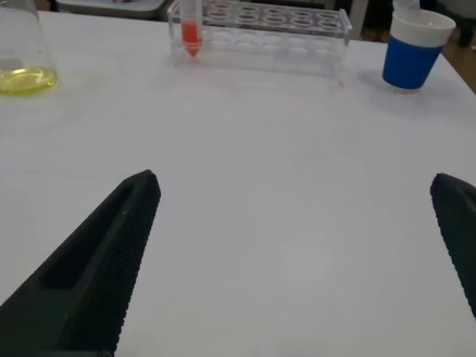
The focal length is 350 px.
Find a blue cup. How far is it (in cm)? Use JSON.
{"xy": [422, 28], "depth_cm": 42.2}
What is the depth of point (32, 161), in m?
0.330
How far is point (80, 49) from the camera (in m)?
0.509
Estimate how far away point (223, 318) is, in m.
0.237
